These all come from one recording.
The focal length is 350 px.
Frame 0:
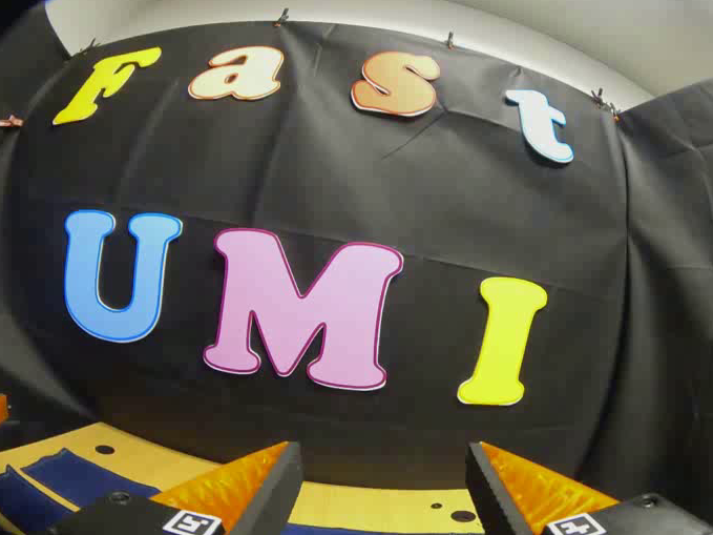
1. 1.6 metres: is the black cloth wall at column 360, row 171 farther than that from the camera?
No
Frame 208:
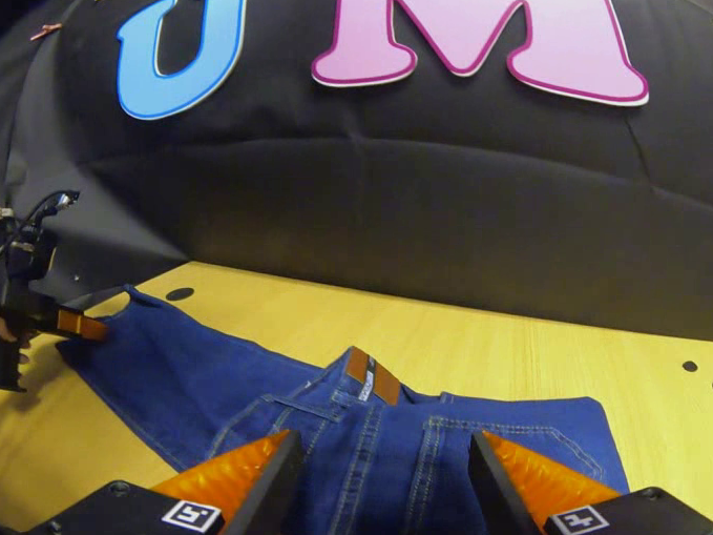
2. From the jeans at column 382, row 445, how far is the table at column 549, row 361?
0.257 metres
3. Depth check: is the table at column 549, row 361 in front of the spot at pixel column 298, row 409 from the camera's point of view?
No
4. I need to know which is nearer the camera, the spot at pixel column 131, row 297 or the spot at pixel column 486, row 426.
The spot at pixel column 486, row 426
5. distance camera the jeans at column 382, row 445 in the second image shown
0.193 metres
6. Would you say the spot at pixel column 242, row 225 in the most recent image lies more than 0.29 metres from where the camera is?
Yes
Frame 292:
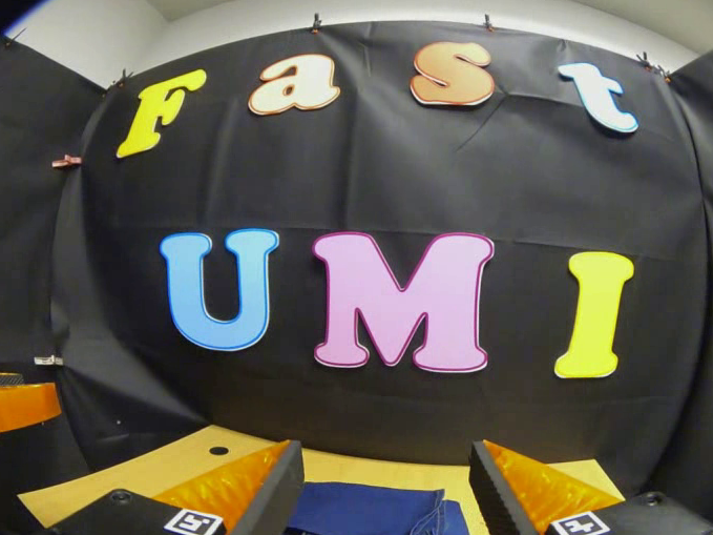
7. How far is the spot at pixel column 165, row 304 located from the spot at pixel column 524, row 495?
0.892 metres
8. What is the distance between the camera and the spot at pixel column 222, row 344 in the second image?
0.348 metres
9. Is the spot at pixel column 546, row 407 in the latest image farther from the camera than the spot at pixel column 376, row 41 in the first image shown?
No
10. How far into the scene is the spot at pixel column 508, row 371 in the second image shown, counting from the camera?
0.328 metres
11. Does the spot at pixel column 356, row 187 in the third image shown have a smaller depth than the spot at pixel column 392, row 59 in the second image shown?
No
